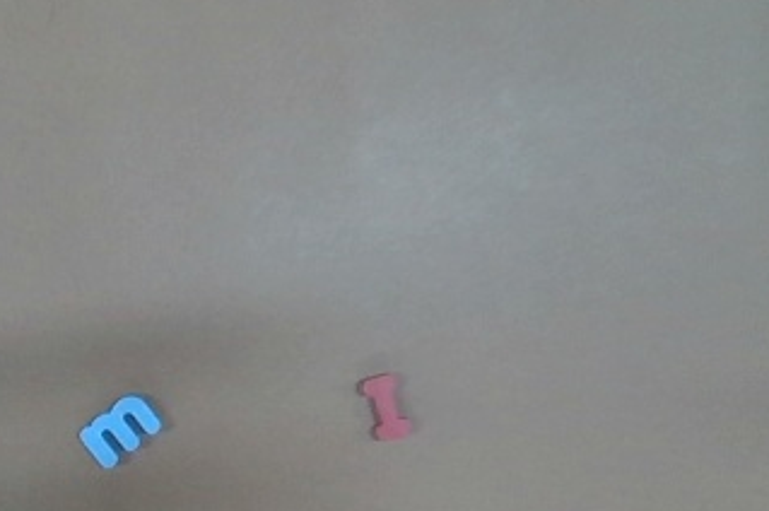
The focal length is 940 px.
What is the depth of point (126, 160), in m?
0.483
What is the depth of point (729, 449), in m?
0.481
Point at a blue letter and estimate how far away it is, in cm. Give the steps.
Location: (116, 425)
Edge pixels: (92, 452), (151, 406)
Size in pixels = sqrt((151 - 92)^2 + (452 - 406)^2) = 75 px
True size: about 3.8 cm
Distance from the camera = focal length * true size / size in pixels = 940 * 3.8 / 75 = 47.6 cm
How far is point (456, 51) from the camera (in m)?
0.477
